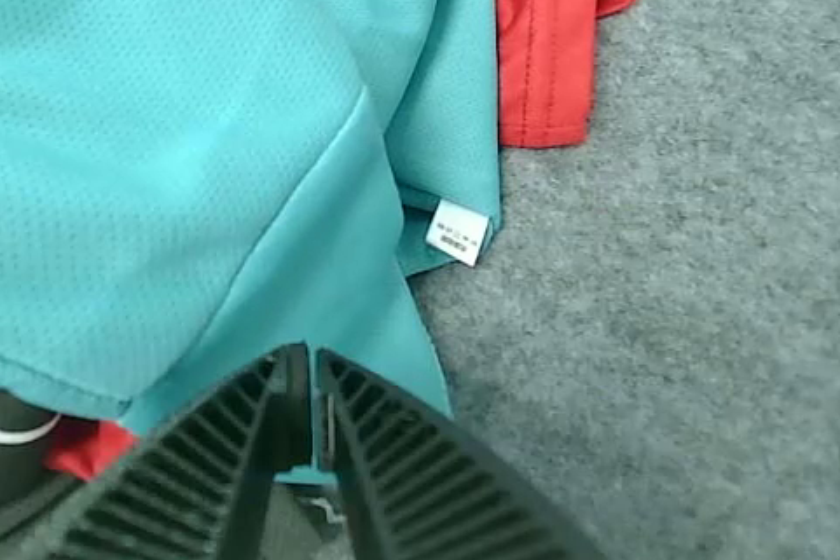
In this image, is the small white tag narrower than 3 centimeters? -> yes
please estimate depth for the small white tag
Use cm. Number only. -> 19.3
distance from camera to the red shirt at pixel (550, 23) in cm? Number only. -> 21.0
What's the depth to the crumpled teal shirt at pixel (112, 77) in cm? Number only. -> 12.0
